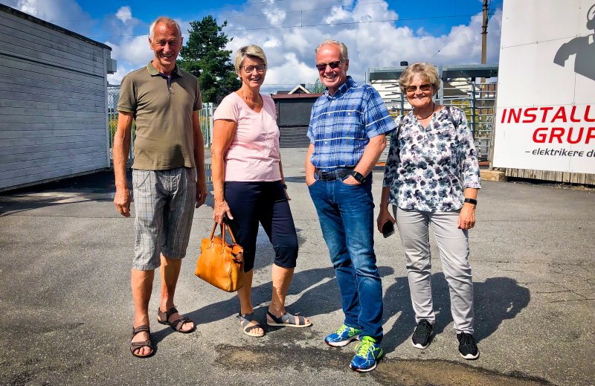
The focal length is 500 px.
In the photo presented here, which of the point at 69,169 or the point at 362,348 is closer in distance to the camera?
the point at 362,348

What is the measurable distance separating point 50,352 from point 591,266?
4.79 meters

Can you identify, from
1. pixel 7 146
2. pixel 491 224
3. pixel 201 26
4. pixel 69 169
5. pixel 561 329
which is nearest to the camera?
pixel 561 329

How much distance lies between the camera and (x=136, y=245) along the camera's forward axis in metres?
3.27

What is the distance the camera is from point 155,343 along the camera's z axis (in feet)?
11.0

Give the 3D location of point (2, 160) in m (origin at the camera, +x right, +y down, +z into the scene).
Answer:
(-6.17, -0.68, 10.50)

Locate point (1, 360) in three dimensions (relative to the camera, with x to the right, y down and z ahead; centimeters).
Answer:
(-181, 102, 306)

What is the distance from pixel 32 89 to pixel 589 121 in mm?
11972

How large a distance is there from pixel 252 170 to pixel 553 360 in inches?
87.0

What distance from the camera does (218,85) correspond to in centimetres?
5250

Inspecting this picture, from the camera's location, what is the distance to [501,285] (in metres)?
4.43

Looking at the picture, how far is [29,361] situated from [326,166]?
2.17 m

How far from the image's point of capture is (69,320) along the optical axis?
3732 millimetres

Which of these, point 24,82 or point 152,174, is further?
point 24,82

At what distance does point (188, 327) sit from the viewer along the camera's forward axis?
11.6 ft

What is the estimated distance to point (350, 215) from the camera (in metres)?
3.10

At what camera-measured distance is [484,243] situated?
5.91 metres

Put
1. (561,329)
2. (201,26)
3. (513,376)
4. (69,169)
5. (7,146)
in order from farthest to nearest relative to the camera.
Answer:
(201,26) → (69,169) → (7,146) → (561,329) → (513,376)

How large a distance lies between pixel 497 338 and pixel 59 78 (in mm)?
12573

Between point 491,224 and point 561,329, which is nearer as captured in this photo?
point 561,329

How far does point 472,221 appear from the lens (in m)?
3.06

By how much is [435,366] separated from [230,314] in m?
1.60

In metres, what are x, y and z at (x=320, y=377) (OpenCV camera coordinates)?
(0.13, 1.06, 2.89)
